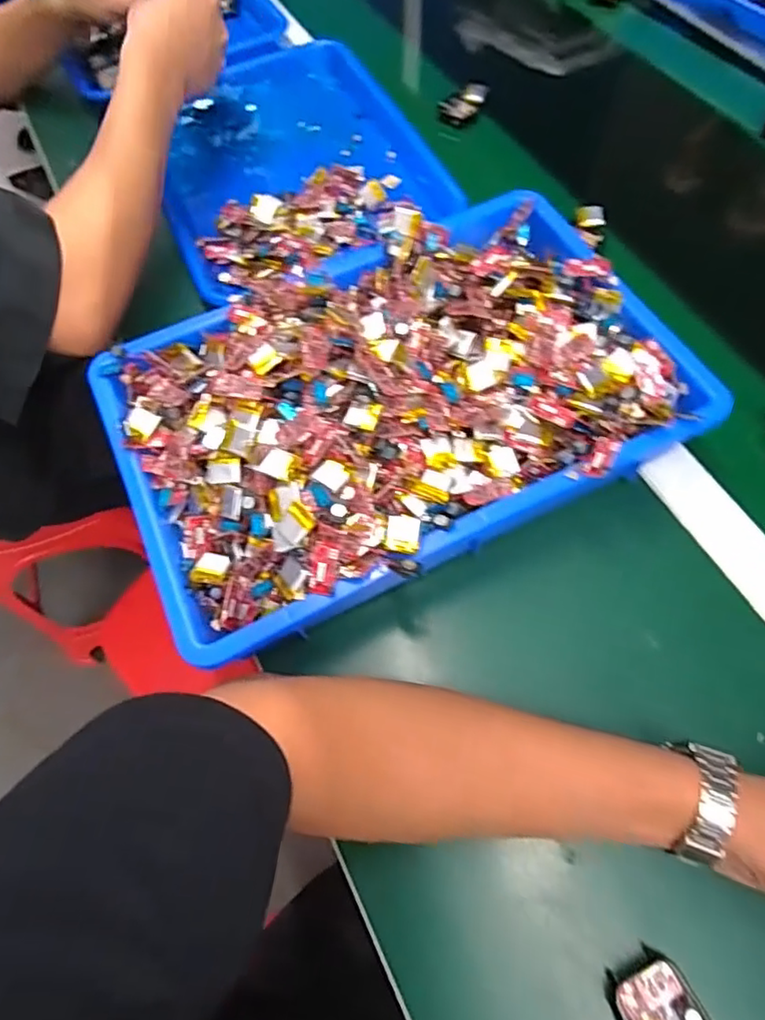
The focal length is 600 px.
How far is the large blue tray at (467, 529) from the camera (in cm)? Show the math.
Edge pixels: (166, 618), (721, 381)
Physical size ≈ 41.4 cm
Size in the image = sqrt((721 - 166)^2 + (618 - 381)^2) = 603 px
Depth = focal length * physical size / size in the image = 600 * 41.4 / 603 = 41.2 cm
